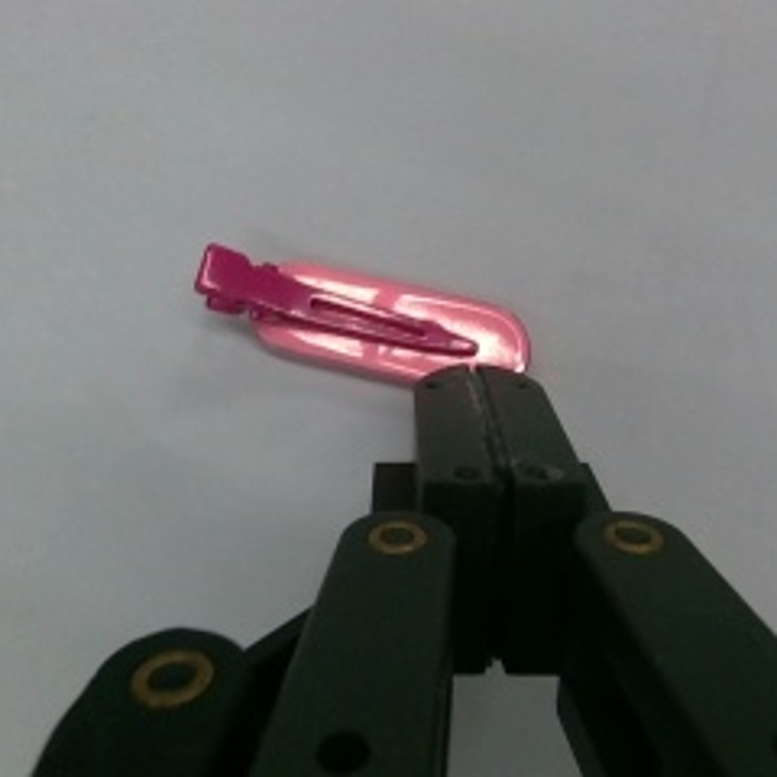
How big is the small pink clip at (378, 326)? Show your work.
Real size ≈ 5.3 cm
Opposite edges: (194, 284), (526, 360)
Apparent size = sqrt((526 - 194)^2 + (360 - 284)^2) = 341 px
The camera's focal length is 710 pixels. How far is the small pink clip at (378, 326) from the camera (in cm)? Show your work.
Distance from the camera = focal length * real size / apparent size = 710 * 5.3 / 341 = 11.0 cm
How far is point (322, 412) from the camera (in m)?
0.115
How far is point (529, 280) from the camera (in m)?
0.118
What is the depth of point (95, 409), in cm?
11.6
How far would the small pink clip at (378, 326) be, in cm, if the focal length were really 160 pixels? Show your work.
Distance from the camera = focal length * real size / apparent size = 160 * 5.3 / 341 = 2.5 cm
